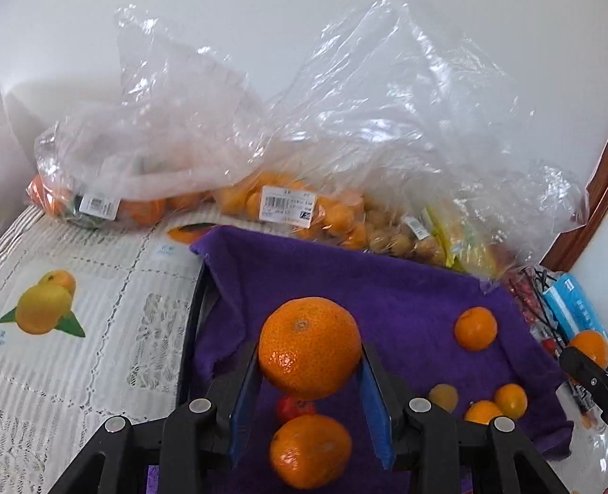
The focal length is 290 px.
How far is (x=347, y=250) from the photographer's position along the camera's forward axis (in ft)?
0.829

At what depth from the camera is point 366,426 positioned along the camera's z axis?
15.9cm

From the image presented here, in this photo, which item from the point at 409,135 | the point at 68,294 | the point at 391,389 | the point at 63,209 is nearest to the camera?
the point at 391,389

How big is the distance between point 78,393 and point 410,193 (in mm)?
337

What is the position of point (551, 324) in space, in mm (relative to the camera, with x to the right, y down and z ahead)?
(357, 100, 293)

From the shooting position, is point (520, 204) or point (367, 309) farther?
point (367, 309)

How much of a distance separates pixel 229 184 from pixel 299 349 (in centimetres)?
11.1

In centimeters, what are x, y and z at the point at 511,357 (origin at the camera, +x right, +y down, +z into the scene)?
(22.2, 11.2, 23.5)

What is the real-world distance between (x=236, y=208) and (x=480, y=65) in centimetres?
30.4

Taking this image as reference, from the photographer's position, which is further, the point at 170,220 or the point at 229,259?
the point at 170,220

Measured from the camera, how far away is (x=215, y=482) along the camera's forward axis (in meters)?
0.108

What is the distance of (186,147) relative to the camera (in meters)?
0.178

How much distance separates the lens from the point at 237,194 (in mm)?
295

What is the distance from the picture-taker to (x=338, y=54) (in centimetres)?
17.1

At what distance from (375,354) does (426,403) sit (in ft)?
0.107

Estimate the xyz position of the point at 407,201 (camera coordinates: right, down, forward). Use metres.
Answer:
(0.114, -0.052, 0.308)

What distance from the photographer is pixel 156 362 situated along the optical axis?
15.7cm

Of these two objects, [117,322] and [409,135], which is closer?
[409,135]

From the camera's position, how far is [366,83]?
0.501 ft

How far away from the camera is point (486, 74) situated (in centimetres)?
21.6

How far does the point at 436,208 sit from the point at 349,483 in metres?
0.275

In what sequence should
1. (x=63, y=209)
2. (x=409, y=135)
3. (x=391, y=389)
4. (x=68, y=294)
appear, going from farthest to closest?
(x=63, y=209)
(x=68, y=294)
(x=409, y=135)
(x=391, y=389)

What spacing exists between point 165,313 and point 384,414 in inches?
6.70
